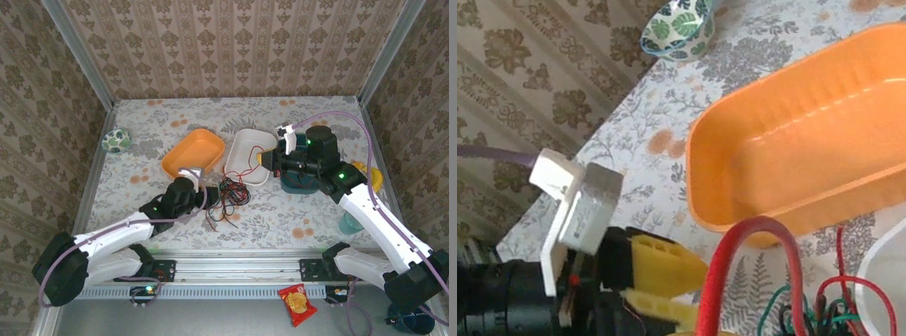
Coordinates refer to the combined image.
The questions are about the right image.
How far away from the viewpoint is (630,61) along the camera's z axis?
0.815 m

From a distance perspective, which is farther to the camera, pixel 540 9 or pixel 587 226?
pixel 540 9

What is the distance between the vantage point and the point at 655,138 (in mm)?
637

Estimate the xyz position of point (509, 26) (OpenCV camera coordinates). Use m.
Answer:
(-0.247, -0.204, 0.692)

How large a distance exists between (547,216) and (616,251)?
15.00 inches

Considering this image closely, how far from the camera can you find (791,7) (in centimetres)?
62.7

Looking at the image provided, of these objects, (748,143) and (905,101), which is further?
(748,143)

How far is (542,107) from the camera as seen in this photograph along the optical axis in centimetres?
76.1

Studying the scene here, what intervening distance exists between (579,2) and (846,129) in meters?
0.470

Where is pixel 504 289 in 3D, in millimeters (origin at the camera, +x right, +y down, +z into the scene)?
(-100, 69, 271)

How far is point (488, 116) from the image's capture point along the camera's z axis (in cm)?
72.2

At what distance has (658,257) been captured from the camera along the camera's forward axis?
334mm

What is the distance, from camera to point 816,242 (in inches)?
16.41

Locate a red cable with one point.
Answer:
[712, 304]

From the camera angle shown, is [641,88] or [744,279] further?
[641,88]

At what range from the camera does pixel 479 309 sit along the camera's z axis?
0.266 meters

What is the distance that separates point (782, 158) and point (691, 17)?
323 mm

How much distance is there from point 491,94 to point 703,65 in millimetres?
317
